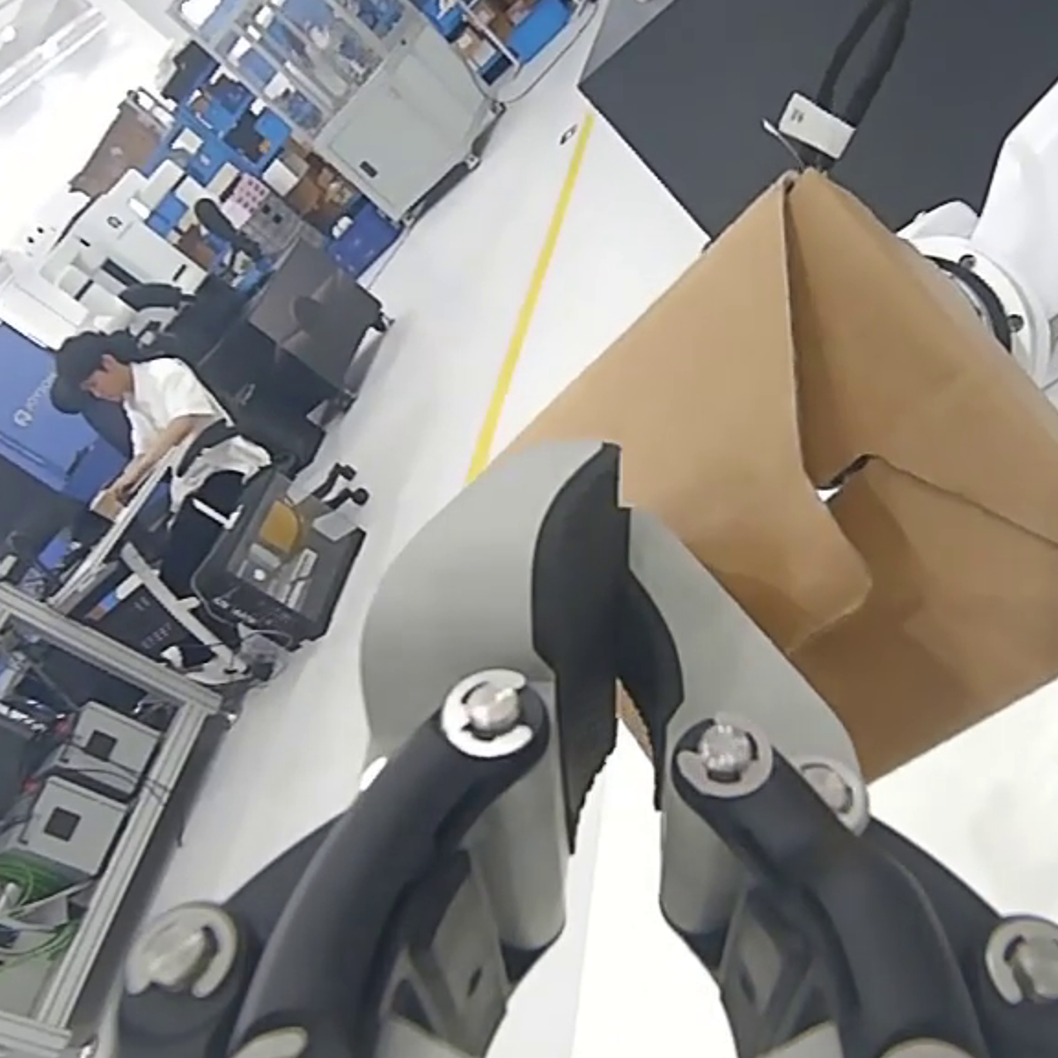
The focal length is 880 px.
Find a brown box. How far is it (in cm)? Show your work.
Position in the image: (812, 408)
Endpoints: (665, 295), (1049, 679)
Apparent size = sqrt((1049 - 665)^2 + (679 - 295)^2) = 543 px
True size ≈ 9.1 cm
Distance = focal length * true size / apparent size = 880 * 9.1 / 543 = 14.7 cm
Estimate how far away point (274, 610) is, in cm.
299.3
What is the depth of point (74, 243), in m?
4.143
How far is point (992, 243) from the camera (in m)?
0.315
